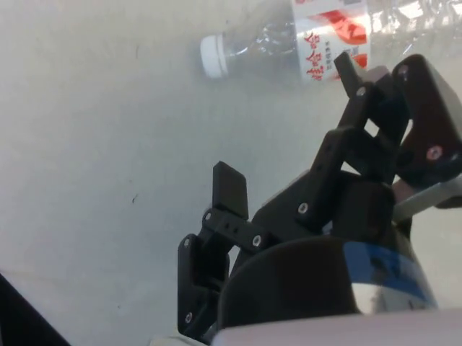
If the arm slides the white cap located at x=212, y=50 to the left in the image, does that move it away from or toward the bottle located at x=292, y=39?
A: toward B: away from
=> B: away from
In image coordinates where x increases rightward, what sign, positive or negative, does the horizontal displacement from the bottle located at x=292, y=39 to the white cap located at x=212, y=50 have?
A: positive B: negative
=> B: negative
